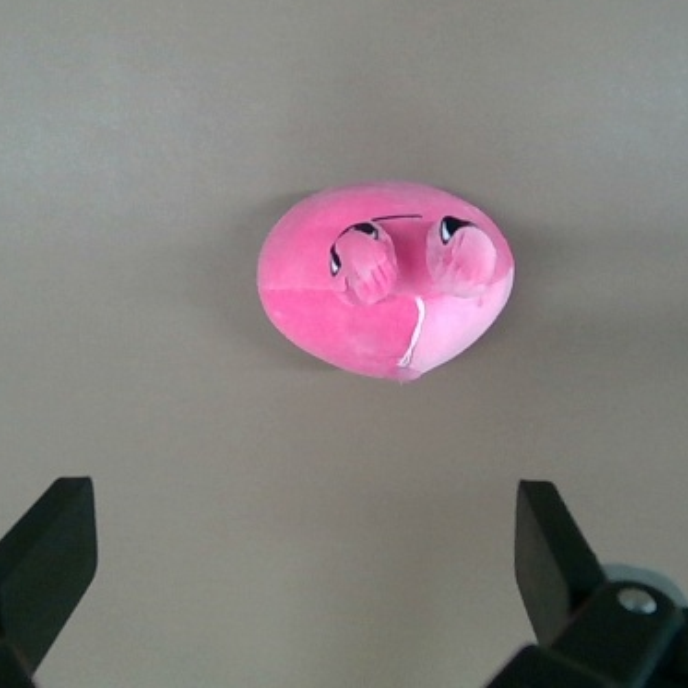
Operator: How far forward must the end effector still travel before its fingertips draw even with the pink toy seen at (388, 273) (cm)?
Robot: 26.5 centimetres.
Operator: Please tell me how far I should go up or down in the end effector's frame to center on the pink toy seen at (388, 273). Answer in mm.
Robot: 27 millimetres up.
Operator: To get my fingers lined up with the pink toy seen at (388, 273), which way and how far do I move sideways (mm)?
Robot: 32 millimetres to the right.
